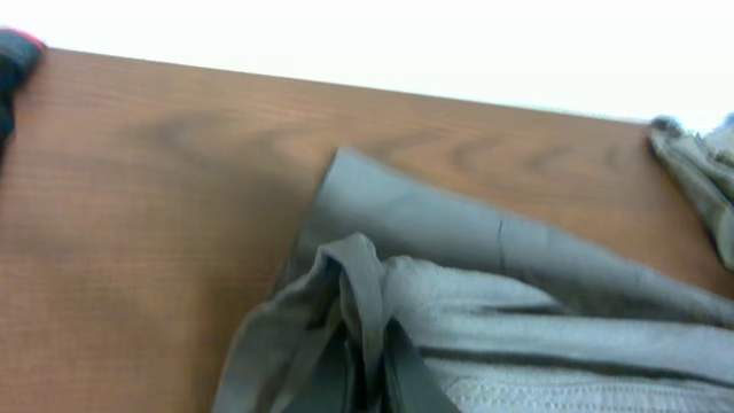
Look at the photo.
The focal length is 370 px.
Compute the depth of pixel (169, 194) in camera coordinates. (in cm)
29.1 centimeters

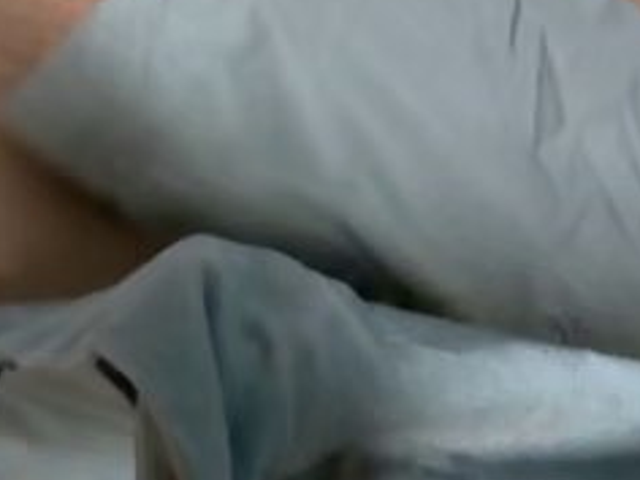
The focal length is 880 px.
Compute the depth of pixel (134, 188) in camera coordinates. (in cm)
38.2 centimeters

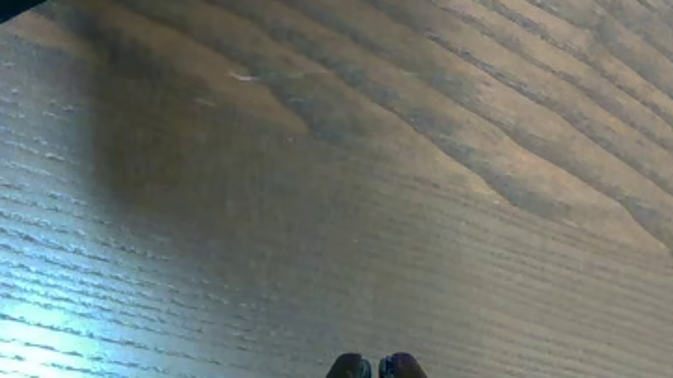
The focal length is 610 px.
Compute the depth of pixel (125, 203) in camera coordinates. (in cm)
17.3 centimeters

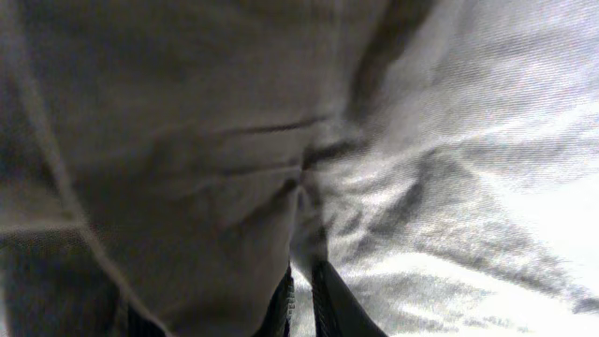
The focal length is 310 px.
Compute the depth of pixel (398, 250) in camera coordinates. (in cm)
10.6 centimeters

